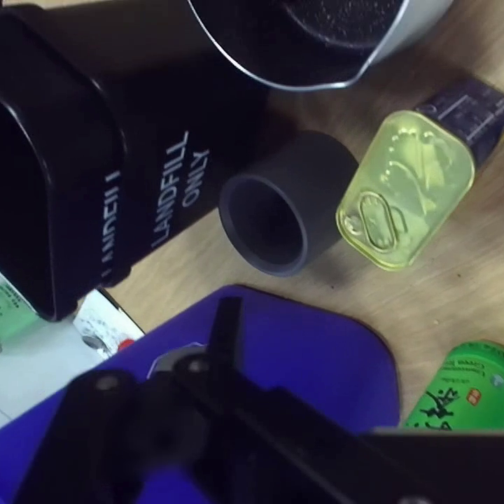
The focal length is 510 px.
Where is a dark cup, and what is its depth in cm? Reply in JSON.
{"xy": [320, 185], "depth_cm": 36.7}
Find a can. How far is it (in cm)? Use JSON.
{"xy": [425, 189], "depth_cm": 27.0}
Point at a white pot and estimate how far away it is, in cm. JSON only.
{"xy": [412, 35], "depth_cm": 28.5}
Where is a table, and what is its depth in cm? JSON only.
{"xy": [486, 280], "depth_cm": 36.7}
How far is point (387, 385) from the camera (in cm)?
44.9
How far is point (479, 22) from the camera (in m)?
0.300
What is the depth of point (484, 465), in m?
0.088
